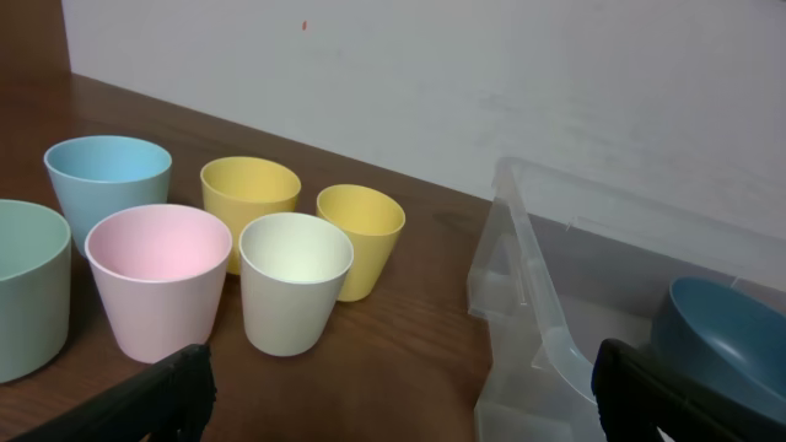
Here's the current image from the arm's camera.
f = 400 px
Where is the yellow bowl at [364, 213] vertically in the frame compared to the blue bowl at [719, 332], up or down? Answer: up
Would you say the claw sits to the right of the blue bowl at [719, 332]? Return a boolean. Answer: false
Moving the yellow bowl at [364, 213] horizontally to reach the blue bowl at [719, 332]: right or left? Answer: right
